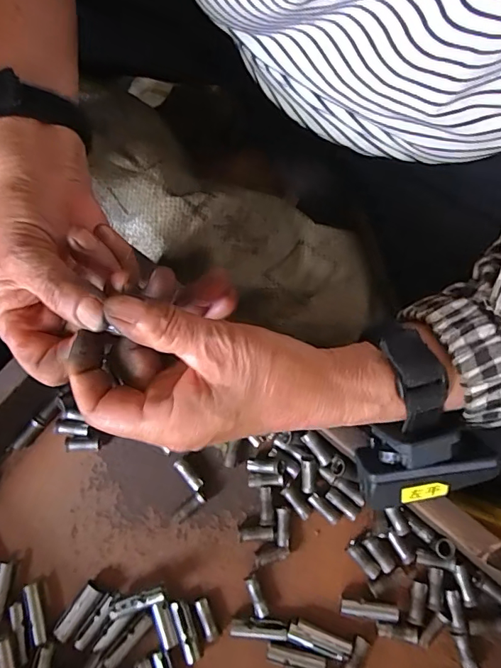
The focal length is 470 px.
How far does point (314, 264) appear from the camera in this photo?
1.199 feet

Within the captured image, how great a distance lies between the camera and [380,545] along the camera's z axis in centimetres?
31.6

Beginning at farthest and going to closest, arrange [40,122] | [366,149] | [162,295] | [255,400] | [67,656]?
1. [366,149]
2. [67,656]
3. [40,122]
4. [162,295]
5. [255,400]

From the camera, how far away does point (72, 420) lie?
13.68 inches

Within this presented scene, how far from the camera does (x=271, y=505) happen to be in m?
0.324

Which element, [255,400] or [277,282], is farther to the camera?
[277,282]

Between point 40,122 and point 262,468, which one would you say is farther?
point 262,468

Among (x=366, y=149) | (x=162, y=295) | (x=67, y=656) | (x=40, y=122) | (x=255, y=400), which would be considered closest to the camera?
(x=255, y=400)

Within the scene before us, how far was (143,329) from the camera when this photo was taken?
21.1cm

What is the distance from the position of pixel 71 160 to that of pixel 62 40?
87mm

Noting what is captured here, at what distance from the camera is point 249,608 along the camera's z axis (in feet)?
1.036

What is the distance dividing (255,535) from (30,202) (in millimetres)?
247

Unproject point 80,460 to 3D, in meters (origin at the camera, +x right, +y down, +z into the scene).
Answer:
(-0.125, 0.093, 0.346)

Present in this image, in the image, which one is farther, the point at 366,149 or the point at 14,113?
the point at 366,149

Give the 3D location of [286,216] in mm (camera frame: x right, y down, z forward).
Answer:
(30, -98, 392)

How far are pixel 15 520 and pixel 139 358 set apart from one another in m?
0.194

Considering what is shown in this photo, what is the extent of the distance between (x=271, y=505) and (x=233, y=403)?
0.464ft

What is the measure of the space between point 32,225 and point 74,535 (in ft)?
0.723

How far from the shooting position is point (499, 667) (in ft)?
0.989

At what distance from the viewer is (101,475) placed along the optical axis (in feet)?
1.126

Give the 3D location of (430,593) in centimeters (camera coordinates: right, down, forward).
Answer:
(11.7, 16.9, 30.7)

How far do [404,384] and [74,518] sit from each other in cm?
25.1

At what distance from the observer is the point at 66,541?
0.333 meters
